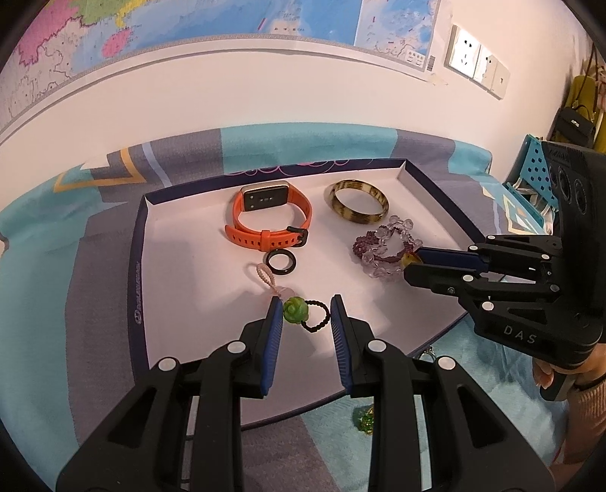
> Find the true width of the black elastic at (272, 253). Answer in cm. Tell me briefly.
2.1 centimetres, roughly.
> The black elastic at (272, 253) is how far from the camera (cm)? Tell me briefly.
About 17.3 centimetres.
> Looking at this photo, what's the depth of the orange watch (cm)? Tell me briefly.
19.6 centimetres.
